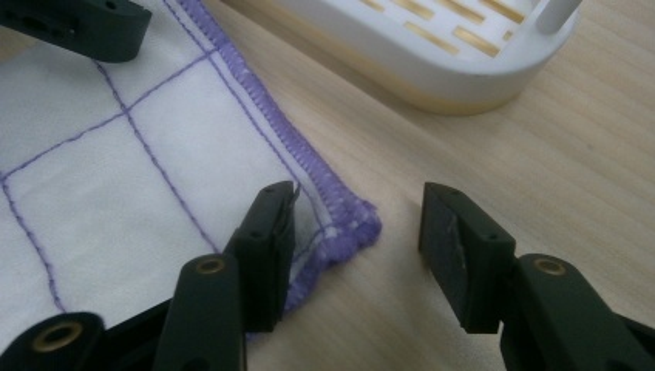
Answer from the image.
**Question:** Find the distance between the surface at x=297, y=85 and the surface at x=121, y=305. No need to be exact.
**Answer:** around 10 cm

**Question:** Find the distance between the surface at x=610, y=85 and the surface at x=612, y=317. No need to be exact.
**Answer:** around 11 cm

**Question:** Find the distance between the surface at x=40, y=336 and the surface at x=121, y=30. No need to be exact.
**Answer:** around 10 cm

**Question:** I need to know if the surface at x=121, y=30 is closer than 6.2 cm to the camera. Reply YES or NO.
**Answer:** NO

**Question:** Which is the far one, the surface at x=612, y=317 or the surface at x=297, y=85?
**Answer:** the surface at x=297, y=85

